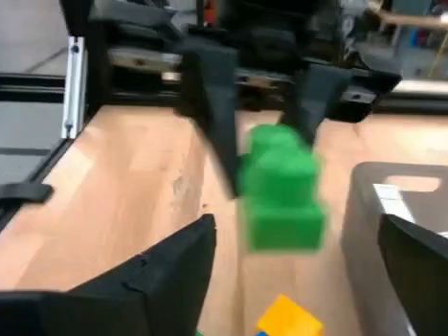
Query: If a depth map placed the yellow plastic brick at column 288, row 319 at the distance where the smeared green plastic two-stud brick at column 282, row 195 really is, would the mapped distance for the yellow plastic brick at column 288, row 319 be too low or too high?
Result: too low
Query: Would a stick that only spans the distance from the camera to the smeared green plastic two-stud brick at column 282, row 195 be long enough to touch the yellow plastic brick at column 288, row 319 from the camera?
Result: no
